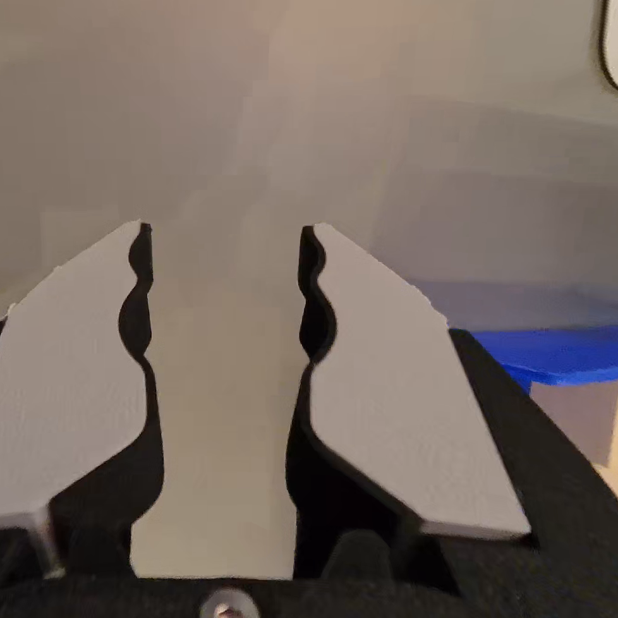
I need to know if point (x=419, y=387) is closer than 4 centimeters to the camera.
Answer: No
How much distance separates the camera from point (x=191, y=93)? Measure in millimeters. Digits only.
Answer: 207
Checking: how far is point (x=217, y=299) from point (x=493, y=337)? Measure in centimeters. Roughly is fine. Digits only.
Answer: 16
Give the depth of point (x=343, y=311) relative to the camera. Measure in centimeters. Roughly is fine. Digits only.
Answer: 10
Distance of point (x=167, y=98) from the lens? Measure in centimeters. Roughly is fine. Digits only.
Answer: 20
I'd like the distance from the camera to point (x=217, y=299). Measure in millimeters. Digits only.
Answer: 235
